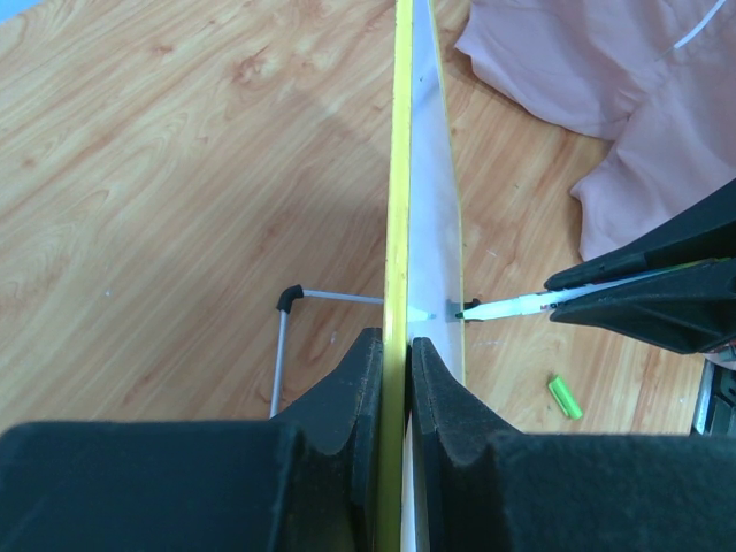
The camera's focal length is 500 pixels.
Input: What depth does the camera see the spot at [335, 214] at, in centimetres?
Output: Somewhere near 43cm.
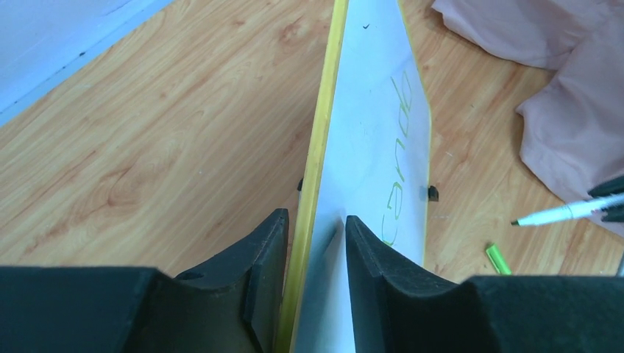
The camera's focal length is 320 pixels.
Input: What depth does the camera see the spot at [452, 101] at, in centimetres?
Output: Somewhere near 46cm.
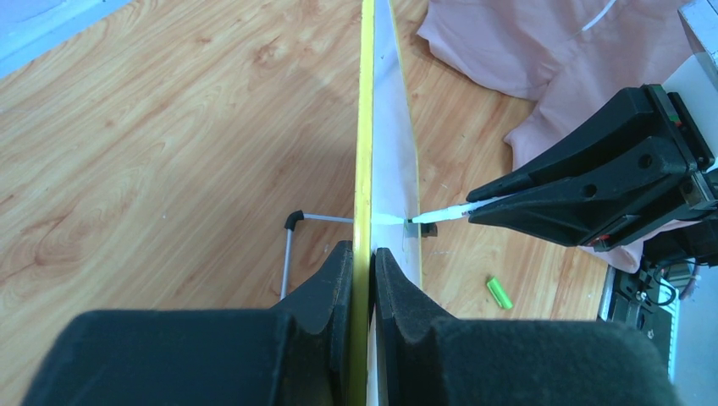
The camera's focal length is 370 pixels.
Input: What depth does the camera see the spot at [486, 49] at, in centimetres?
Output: Somewhere near 57cm.
